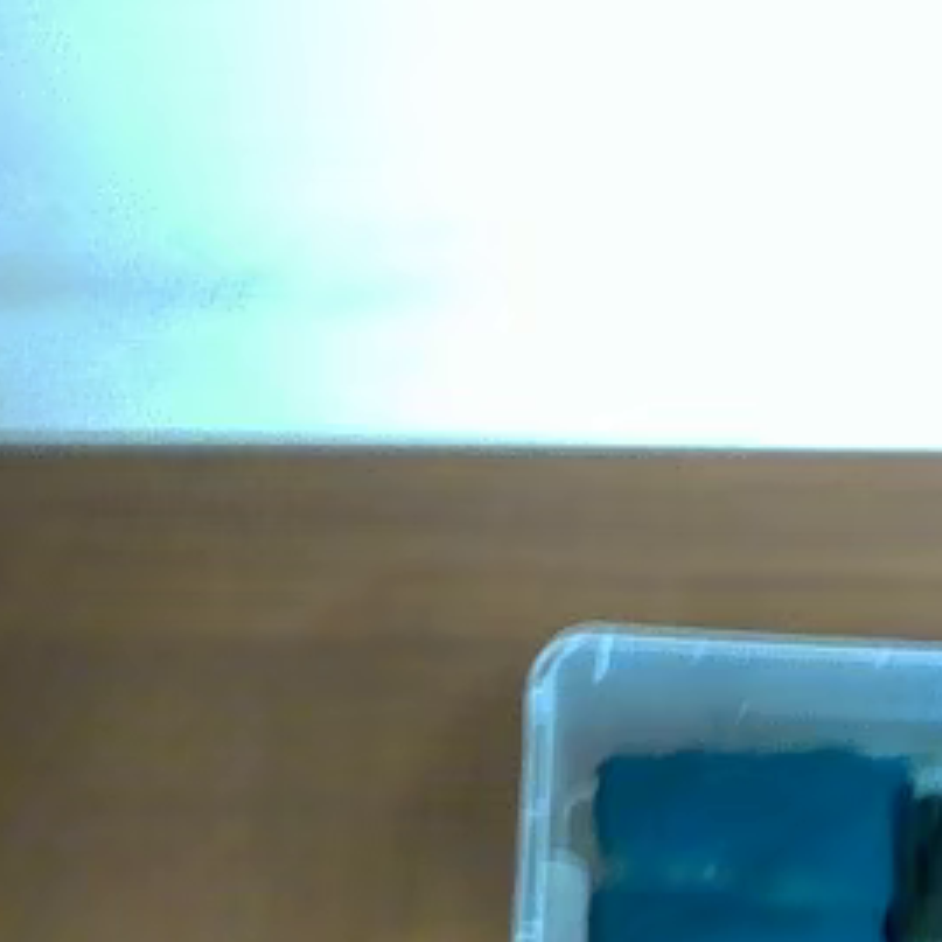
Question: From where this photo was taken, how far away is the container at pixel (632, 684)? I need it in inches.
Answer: Around 20.7 inches.

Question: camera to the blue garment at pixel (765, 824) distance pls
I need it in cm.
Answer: It's roughly 46.7 centimeters from the lens.

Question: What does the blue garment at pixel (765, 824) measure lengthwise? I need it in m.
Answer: Around 0.123 meters, longest side.

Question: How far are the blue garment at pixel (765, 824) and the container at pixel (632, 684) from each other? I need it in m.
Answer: About 0.095 meters.

